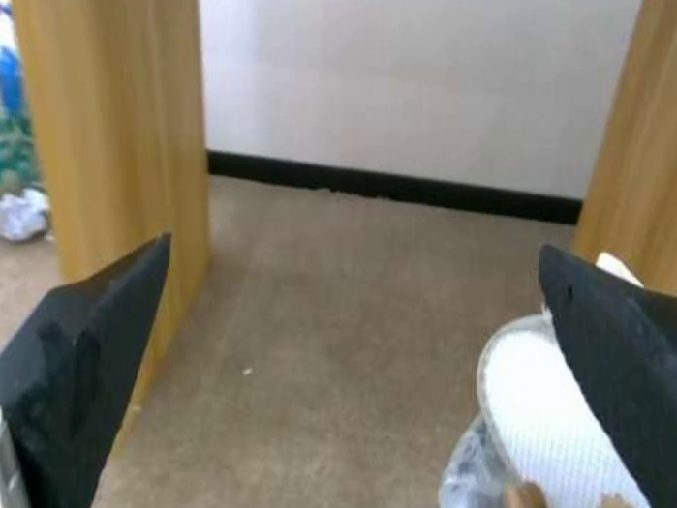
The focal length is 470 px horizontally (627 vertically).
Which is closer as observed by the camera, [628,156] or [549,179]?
[628,156]

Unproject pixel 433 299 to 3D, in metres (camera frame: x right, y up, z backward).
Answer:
(0.183, -0.067, -0.927)

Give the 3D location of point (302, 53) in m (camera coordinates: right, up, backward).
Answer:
(-0.079, 0.329, -1.039)

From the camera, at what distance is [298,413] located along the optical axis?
69.7 cm

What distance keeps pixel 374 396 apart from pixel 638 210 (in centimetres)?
41.2

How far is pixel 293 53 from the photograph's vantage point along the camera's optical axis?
104.1 cm

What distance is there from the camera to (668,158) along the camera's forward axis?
58.7 cm

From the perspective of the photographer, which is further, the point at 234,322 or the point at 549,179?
the point at 549,179

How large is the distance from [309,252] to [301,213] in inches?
5.12

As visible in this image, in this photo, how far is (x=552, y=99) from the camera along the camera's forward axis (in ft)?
3.45

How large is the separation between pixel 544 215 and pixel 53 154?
105.0cm

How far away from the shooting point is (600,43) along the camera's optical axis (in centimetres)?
100.1

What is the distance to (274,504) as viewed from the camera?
588 mm

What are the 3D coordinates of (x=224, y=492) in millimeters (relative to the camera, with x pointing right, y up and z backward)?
(-146, -228, -593)

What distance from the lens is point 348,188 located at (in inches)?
45.62

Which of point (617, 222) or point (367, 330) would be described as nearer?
point (617, 222)

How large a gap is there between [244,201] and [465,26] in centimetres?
56.7

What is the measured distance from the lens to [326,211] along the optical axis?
112.2 centimetres

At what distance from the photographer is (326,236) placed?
104.7 cm

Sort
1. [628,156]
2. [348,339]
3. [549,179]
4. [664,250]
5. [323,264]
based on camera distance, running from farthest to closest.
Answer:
[549,179] → [323,264] → [348,339] → [628,156] → [664,250]

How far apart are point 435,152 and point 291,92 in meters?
0.34

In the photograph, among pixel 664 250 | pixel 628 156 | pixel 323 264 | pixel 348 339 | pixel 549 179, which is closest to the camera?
pixel 664 250

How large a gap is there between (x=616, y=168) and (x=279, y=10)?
68.9 cm
